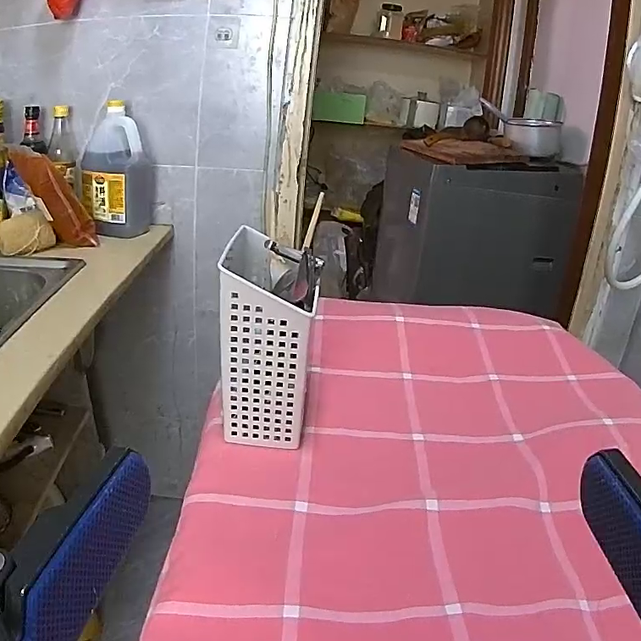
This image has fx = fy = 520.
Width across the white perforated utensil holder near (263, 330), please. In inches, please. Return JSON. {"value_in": 2.8}
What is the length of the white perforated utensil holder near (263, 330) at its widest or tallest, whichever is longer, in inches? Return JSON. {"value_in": 7.5}
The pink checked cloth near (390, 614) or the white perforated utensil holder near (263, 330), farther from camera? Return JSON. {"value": "white perforated utensil holder"}
